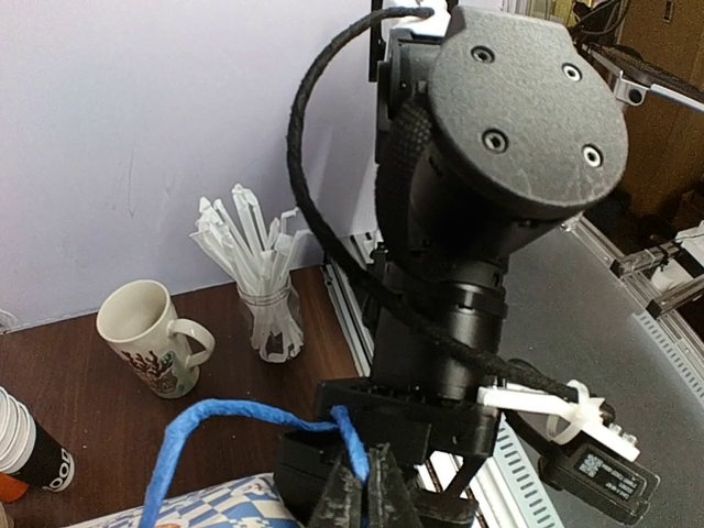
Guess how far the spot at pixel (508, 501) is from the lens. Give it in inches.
13 in
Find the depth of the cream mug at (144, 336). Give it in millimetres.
329 mm
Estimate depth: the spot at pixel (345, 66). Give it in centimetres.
46 cm
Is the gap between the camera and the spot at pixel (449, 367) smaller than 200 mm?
Yes
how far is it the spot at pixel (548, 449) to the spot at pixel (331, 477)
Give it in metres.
0.10 m
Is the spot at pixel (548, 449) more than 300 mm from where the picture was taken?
No
